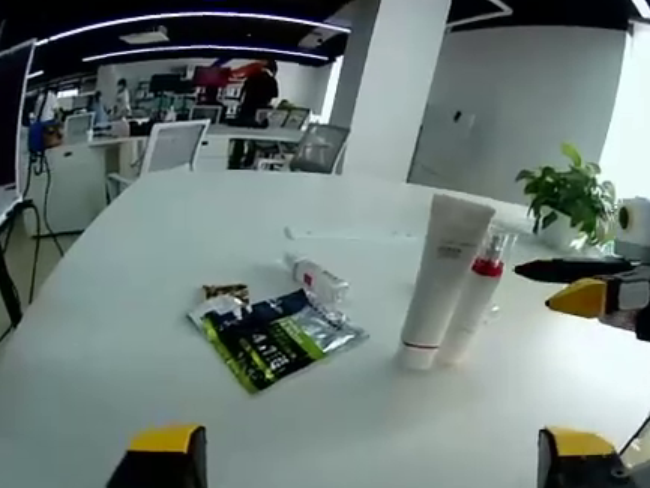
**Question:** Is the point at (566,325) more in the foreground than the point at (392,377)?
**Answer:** No

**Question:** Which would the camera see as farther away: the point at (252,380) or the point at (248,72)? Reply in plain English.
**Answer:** For the point at (252,380) versus the point at (248,72), the deeper object is the point at (248,72).

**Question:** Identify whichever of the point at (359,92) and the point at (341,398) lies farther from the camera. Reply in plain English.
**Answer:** As for the point at (359,92) and the point at (341,398), the farther away is the point at (359,92).

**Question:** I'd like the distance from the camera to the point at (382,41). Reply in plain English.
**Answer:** Judging by eye, the point at (382,41) is 99.5 in from the camera.

